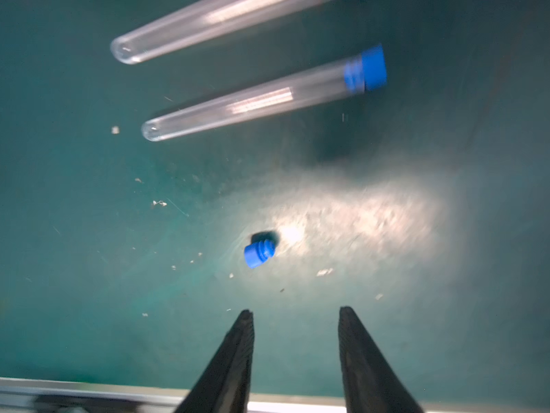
Q: Kindly provide the distance between the point at 198,179 and the ribbed blue stopper at 259,253. Measure in inches. Leave out the unit.
A: 2.7
Q: Now determine: the point at 108,35 or the point at 480,105, which is farther from the camera?
A: point at 108,35
Q: What's the distance from my viewpoint to the ribbed blue stopper at 259,253? Measure in inches. Leave out the unit.
A: 6.5
